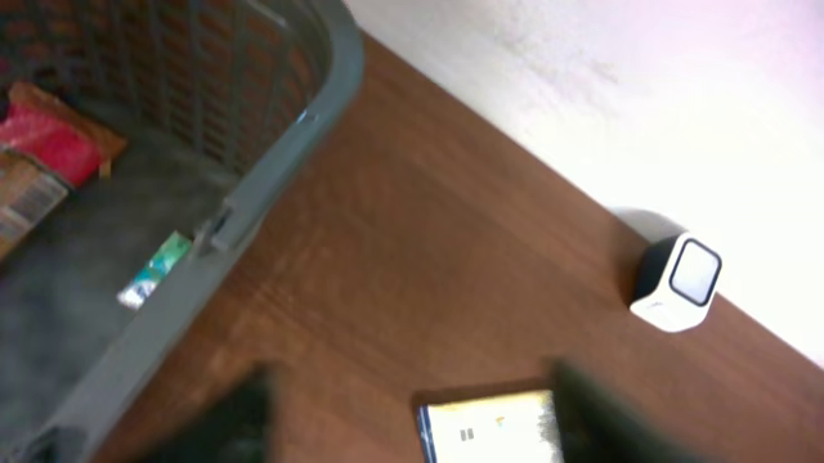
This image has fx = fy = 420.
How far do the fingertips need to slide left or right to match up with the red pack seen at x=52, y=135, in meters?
About 0.31 m left.
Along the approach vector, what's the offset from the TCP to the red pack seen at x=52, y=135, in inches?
11 in forward.
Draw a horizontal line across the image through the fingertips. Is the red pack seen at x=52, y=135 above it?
Yes.
